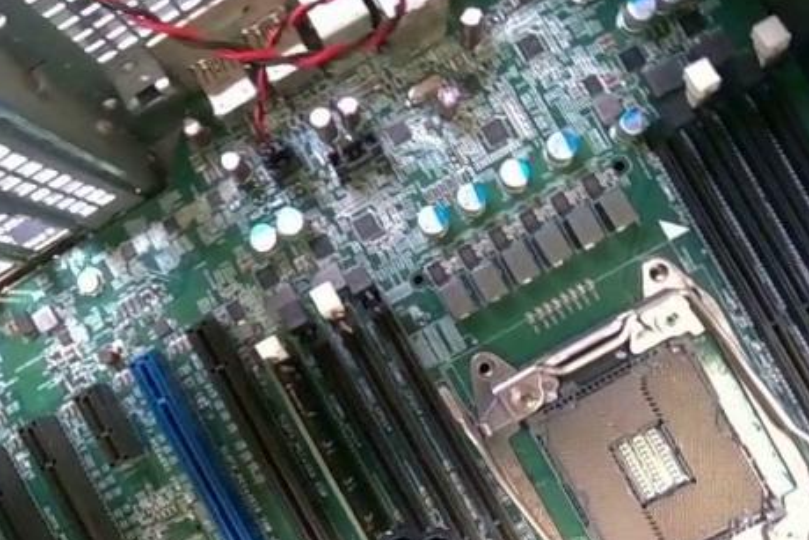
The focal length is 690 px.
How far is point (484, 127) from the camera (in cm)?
20.2
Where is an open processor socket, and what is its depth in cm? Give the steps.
Location: (655, 468)
Edge pixels: (580, 516), (766, 388)
Size in the image = √((766 - 580)² + (516 - 388)²) = 226 px
Physical size ≈ 6.4 cm
Depth = focal length × physical size / size in the image = 690 × 6.4 / 226 = 19.5 cm
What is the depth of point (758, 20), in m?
0.19
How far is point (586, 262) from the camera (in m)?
0.20
